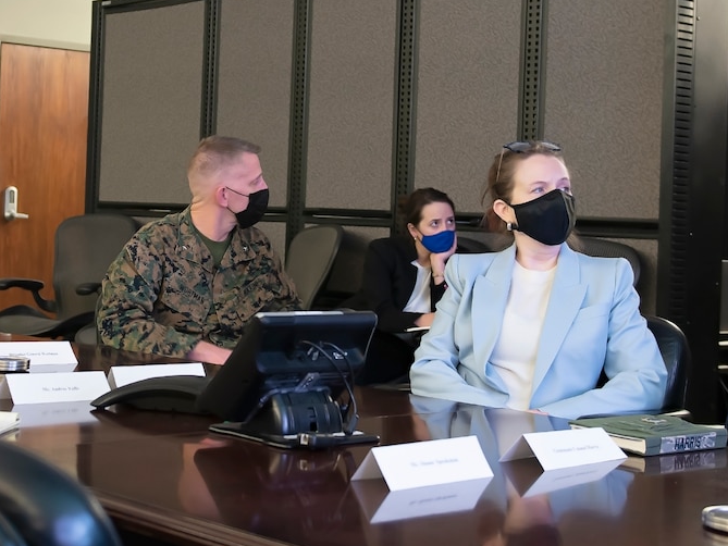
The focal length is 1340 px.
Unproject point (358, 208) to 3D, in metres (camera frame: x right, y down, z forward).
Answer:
(-0.03, -0.27, 5.49)

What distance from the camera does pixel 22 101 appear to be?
796 centimetres

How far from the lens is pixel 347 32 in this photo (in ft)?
18.0

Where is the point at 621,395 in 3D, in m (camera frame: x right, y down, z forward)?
(0.48, 0.23, 2.61)

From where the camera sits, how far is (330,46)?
5.57 metres

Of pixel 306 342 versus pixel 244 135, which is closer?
pixel 306 342

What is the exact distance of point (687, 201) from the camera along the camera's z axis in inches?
172

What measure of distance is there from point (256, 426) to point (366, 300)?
2676mm

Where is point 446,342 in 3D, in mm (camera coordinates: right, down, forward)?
(171, 144, 2884)

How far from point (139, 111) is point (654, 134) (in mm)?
2970

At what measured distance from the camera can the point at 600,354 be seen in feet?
8.91

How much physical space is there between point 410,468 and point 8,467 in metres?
0.90

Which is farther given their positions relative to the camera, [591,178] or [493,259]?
[591,178]

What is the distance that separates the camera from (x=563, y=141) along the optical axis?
15.4 ft

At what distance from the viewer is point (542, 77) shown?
4.74 meters

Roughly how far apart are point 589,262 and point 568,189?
169 mm

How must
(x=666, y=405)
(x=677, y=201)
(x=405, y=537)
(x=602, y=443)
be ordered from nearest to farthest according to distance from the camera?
(x=405, y=537)
(x=602, y=443)
(x=666, y=405)
(x=677, y=201)

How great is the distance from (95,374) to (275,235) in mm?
3400

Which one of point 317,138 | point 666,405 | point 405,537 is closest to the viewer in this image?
point 405,537

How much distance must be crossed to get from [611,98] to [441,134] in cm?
79

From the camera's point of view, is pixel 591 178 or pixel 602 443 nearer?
pixel 602 443

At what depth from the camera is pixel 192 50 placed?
246 inches

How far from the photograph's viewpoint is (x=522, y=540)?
1502 millimetres
